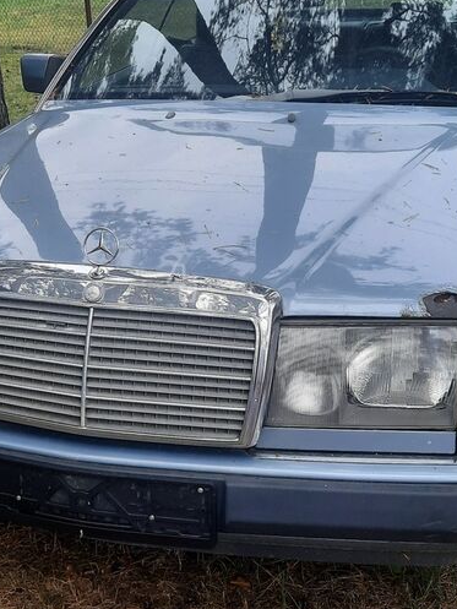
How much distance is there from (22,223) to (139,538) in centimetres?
82

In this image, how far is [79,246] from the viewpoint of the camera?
2.17m

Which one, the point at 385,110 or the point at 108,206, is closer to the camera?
the point at 108,206

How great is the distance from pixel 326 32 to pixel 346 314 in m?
1.63

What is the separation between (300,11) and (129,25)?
2.16 feet

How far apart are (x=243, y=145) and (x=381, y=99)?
0.60 metres

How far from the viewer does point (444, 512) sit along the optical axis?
197 cm

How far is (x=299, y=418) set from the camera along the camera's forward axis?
6.70 feet

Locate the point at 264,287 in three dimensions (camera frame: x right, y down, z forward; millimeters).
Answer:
(75, -37, 2018)

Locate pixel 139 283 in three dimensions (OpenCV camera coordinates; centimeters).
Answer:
(-20, -5, 205)

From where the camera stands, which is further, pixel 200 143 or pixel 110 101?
pixel 110 101

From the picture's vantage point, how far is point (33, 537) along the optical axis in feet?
8.92

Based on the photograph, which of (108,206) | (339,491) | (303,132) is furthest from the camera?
(303,132)

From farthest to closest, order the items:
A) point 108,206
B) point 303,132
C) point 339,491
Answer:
point 303,132
point 108,206
point 339,491

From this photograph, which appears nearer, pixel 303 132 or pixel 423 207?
pixel 423 207

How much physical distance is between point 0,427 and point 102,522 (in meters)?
0.34

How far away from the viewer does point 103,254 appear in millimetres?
2125

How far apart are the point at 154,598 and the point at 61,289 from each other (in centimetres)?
94

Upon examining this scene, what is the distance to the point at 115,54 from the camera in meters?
3.45

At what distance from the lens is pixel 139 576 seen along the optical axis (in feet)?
8.49

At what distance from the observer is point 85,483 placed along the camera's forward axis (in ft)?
6.81

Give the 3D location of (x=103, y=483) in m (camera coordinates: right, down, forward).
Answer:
(-0.28, 0.39, 2.07)

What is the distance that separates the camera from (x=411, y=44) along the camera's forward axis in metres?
3.19
